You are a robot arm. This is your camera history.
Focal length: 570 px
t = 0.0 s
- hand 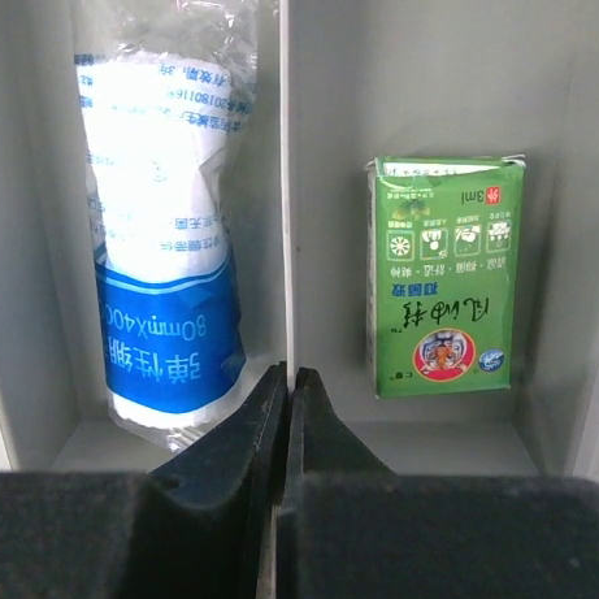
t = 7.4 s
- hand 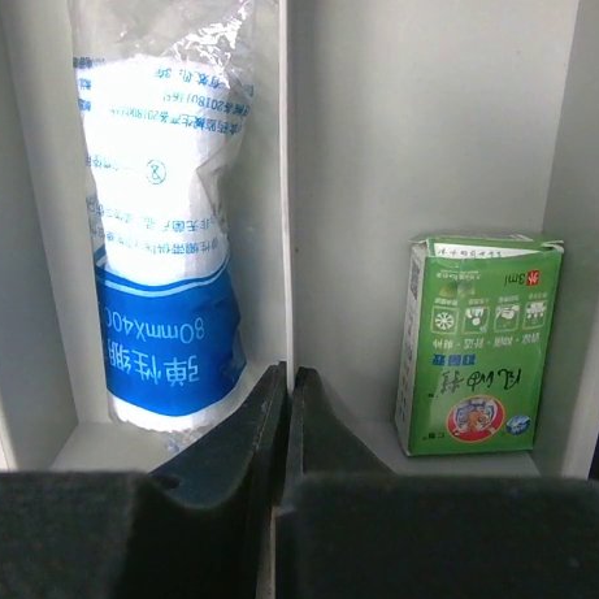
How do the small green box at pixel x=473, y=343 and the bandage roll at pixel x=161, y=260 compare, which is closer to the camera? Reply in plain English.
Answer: The bandage roll is in front.
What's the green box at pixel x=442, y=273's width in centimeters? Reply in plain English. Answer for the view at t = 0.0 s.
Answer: 3.6 cm wide.
